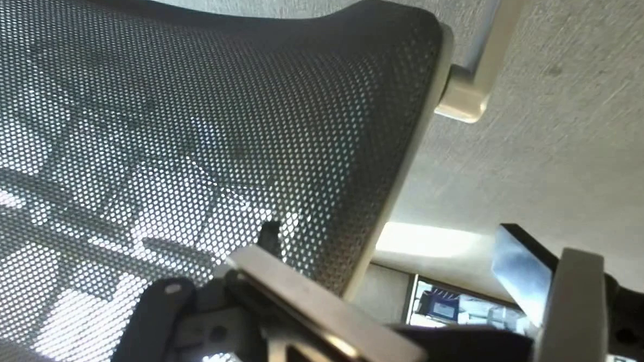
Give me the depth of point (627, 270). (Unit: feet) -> 10.0 ft
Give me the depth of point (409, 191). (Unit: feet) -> 8.8 ft
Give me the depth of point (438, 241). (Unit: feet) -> 11.4 ft
